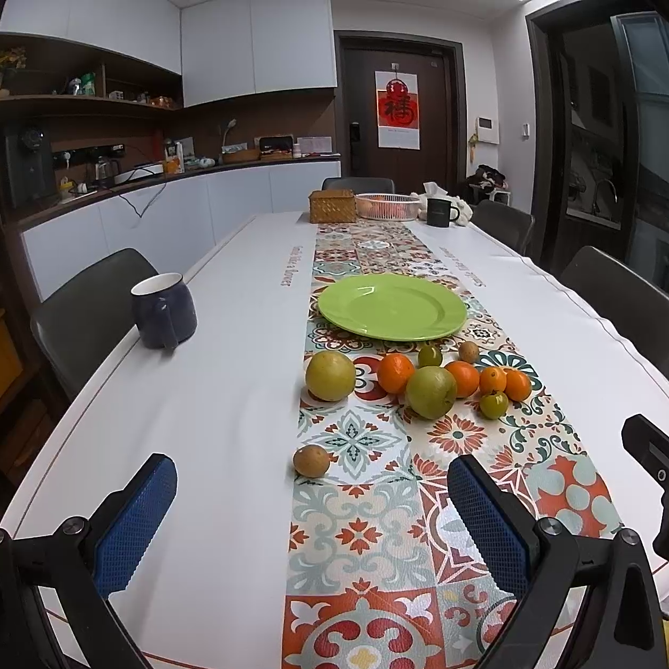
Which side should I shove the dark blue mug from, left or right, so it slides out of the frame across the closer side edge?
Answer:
Right.
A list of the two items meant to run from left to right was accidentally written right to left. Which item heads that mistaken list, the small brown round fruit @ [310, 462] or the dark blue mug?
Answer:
The small brown round fruit.
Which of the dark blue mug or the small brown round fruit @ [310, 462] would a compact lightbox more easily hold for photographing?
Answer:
The small brown round fruit.
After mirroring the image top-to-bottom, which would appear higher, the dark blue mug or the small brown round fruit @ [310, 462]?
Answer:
The small brown round fruit.
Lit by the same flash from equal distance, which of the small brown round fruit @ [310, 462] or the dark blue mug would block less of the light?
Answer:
The small brown round fruit.
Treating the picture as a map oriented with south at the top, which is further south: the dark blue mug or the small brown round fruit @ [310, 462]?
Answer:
The dark blue mug.
